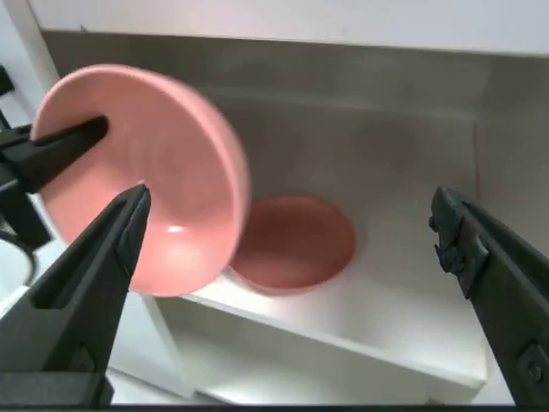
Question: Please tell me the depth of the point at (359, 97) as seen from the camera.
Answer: 70.2 centimetres.

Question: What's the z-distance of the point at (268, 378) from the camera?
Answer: 62.0 centimetres.

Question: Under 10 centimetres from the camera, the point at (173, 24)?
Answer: No.

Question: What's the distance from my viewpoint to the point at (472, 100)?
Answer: 66.4 centimetres.

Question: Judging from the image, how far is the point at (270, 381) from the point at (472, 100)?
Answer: 60.1 centimetres.

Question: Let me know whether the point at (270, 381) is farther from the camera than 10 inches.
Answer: Yes.

